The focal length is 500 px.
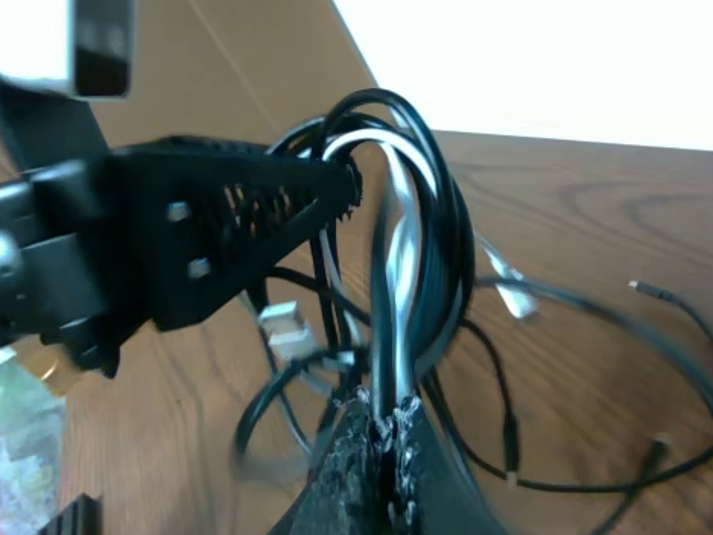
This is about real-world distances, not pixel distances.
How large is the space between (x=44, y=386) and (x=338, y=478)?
982mm

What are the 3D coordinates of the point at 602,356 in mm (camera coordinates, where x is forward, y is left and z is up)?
(382, -195, -70)

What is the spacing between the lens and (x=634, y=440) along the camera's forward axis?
1.058 ft

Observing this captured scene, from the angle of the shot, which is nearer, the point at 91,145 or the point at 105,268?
the point at 105,268

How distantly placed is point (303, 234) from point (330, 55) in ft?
2.74

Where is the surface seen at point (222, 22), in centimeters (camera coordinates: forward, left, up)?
(82.6, 22.2, 41.0)

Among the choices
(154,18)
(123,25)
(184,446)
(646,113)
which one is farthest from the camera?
(154,18)

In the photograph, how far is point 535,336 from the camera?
17.02 inches

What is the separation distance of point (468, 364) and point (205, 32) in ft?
2.29

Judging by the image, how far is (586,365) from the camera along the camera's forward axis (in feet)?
1.26

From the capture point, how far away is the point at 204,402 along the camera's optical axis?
24.72 inches

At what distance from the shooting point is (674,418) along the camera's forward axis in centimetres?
31.9

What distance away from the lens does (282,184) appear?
173 mm

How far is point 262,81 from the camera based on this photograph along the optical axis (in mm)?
880

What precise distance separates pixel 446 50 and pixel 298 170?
64.9 centimetres

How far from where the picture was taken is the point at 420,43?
2.539 ft

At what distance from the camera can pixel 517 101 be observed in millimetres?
679

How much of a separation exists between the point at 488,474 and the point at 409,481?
32.3 centimetres

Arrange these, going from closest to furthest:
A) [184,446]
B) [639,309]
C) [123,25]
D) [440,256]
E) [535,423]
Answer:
[440,256], [123,25], [535,423], [639,309], [184,446]

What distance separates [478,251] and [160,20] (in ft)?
2.05

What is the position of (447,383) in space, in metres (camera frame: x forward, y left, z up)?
(0.445, -0.083, -0.105)

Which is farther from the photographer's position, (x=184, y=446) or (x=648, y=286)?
(x=184, y=446)

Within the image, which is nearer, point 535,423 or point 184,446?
point 535,423
